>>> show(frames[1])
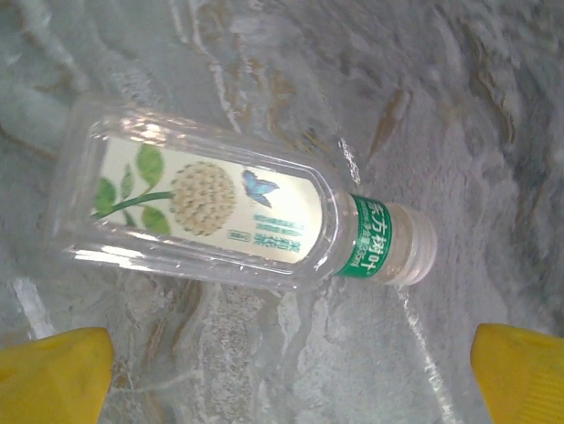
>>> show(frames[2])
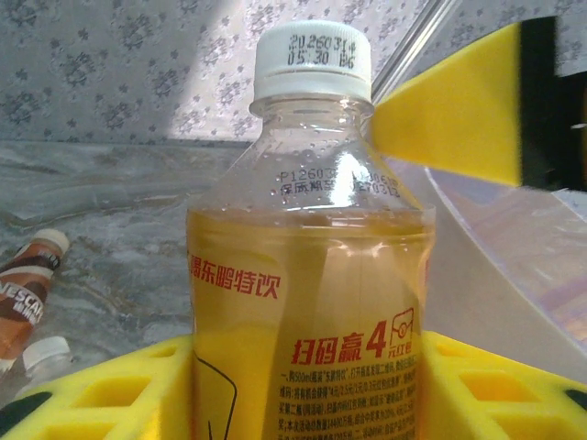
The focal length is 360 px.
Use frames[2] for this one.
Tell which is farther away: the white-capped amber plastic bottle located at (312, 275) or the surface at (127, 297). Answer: The surface at (127, 297).
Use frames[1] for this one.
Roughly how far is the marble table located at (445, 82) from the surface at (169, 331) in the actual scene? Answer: About 21.9 cm apart.
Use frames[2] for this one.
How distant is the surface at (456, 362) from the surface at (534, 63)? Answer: 11.3 cm or so.
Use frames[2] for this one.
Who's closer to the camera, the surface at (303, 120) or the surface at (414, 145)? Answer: the surface at (303, 120)
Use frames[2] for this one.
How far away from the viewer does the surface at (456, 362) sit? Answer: Its depth is about 7.3 cm.
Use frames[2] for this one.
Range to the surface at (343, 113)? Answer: It's 8.4 cm away.
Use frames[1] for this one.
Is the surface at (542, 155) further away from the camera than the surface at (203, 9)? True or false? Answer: true
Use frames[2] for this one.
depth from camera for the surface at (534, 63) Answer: That's 12.6 cm.
